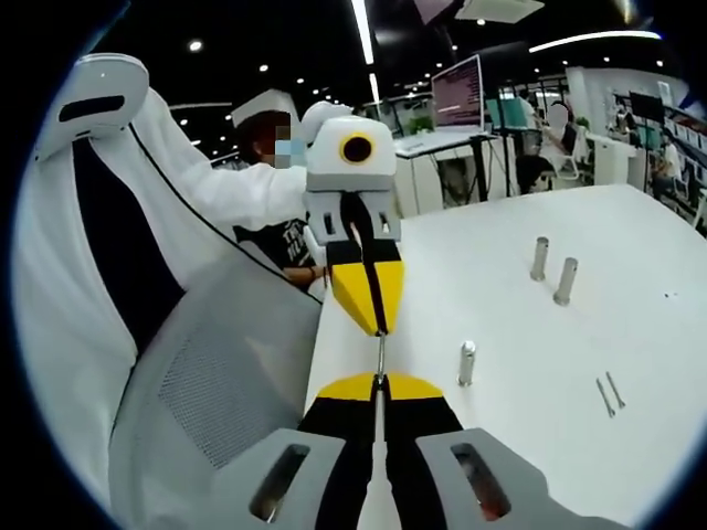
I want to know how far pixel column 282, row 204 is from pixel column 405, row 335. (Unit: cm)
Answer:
Roughly 24.7 cm in a straight line.
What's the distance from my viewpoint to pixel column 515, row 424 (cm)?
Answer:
Maybe 15.0 cm.
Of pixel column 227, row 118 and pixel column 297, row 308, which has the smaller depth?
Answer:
I'd say pixel column 297, row 308.
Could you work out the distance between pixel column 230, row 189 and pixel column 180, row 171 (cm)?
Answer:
My estimate is 9.2 cm.
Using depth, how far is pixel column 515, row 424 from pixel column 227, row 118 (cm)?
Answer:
The distance is about 548.0 cm.
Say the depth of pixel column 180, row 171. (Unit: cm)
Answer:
Its depth is about 23.6 cm.
